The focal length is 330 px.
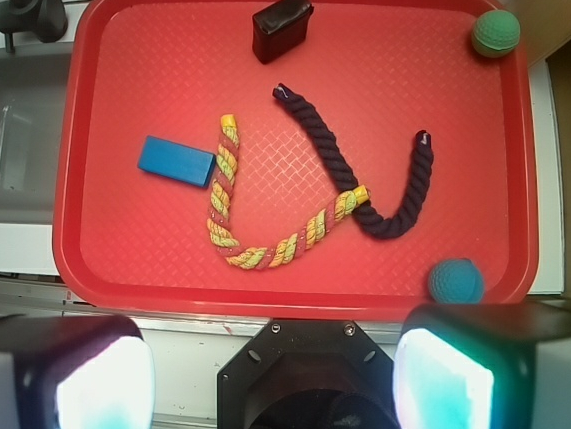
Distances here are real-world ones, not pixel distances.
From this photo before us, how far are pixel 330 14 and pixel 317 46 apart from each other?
0.116ft

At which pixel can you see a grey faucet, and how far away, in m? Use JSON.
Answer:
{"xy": [19, 7], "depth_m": 0.254}

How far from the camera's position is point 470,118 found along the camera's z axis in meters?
0.294

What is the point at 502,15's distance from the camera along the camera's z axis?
10.70 inches

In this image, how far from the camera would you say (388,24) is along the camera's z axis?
300mm

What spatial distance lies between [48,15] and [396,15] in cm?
32.0

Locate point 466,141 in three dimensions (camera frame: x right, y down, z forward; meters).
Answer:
(0.159, -0.064, 0.292)

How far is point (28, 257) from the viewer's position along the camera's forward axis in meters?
0.266

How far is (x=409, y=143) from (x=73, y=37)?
0.327m

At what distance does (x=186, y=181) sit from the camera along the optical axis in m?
0.266

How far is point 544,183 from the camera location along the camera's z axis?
29.4 cm

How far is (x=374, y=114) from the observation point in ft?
0.950

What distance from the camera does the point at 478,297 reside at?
10.10 inches

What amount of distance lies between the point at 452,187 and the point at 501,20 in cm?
14.9

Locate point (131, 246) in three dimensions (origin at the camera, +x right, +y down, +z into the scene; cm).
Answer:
(-12.9, 2.7, 26.8)
